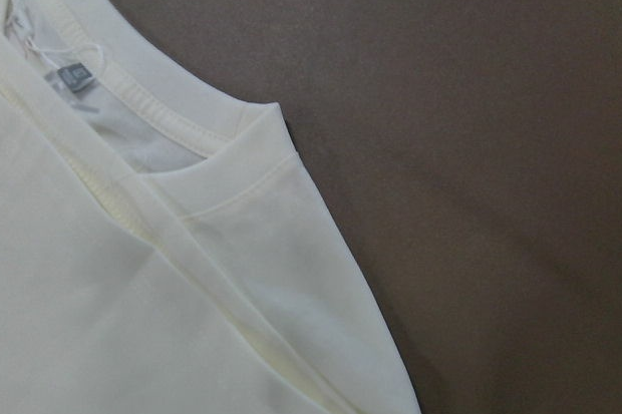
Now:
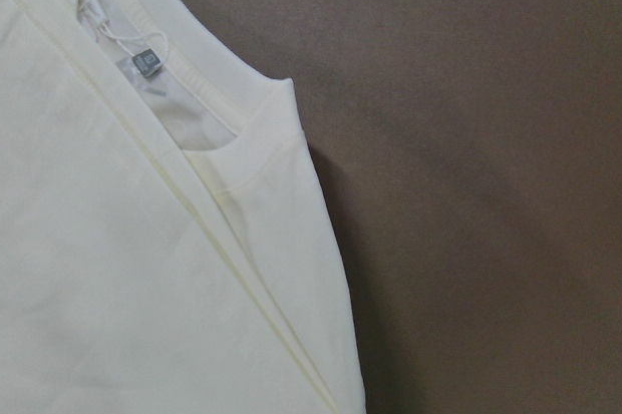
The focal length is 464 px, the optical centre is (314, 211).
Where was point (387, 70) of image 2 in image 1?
[363, 113]
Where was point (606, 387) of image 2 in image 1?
out of view
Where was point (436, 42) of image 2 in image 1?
[418, 83]
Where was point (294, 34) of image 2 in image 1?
[258, 71]
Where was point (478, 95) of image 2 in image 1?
[465, 143]
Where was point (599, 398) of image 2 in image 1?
out of view
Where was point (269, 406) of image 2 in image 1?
out of view
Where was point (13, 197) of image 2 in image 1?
out of view
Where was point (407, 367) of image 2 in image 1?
out of view
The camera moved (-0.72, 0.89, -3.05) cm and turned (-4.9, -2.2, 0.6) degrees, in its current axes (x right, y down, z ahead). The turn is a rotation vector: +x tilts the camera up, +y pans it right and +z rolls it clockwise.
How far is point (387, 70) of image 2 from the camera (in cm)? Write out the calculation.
Match in image 1: (363, 113)
Lens distortion: small
Corrected for the turn = (363, 113) rotated by (4.9, 2.2, -0.6) degrees = (381, 69)
Shift in x = 381 − 387 = -6 px, too small to triangulate
Estimated depth ≈ 21.6 cm
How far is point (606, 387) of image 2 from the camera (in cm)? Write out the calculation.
Match in image 1: out of view, so can't triangulate
Estimated depth ≈ 18.7 cm
